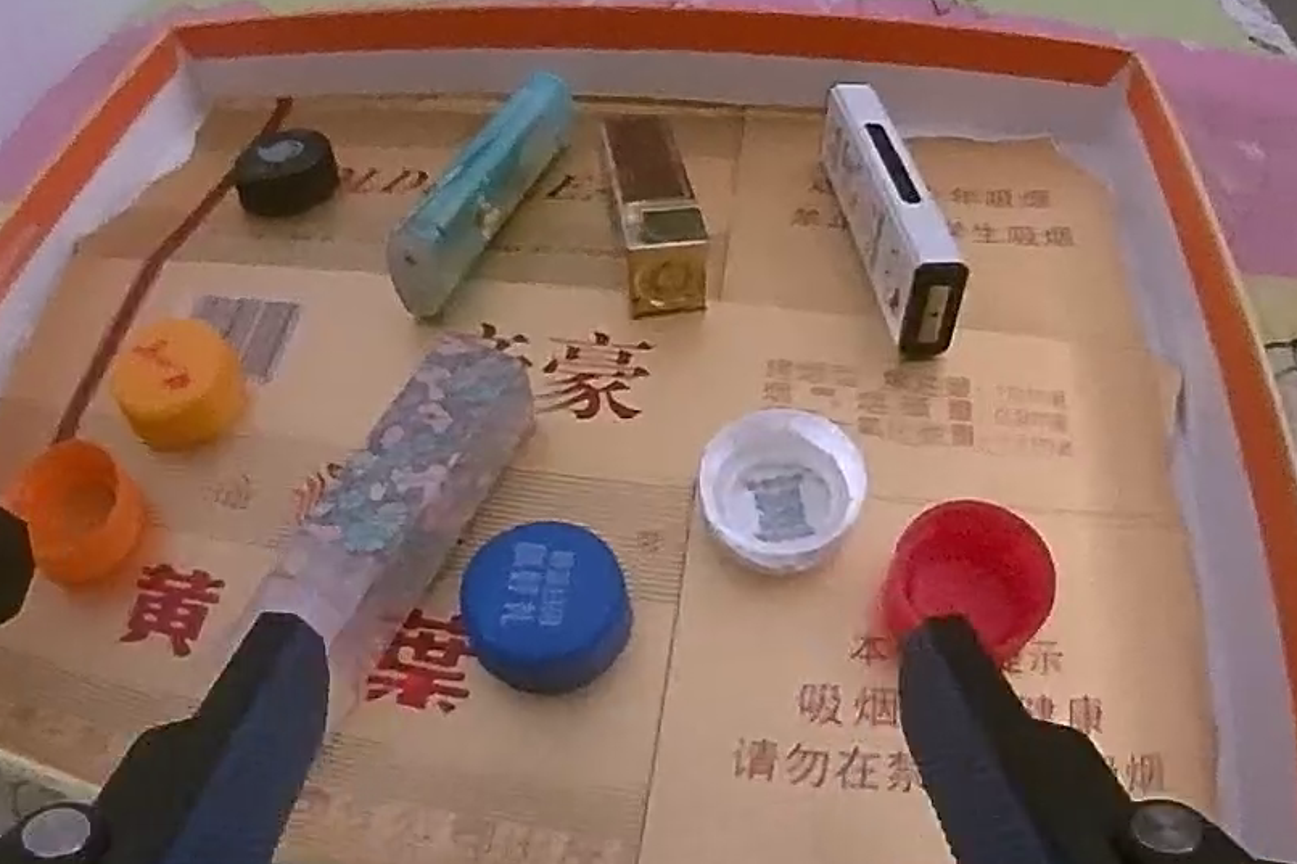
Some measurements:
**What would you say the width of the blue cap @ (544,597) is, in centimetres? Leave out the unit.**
2.8

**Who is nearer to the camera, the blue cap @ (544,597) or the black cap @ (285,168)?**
blue cap

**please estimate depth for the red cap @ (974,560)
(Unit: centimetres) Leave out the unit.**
17.3

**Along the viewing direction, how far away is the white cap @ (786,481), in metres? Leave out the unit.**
0.183

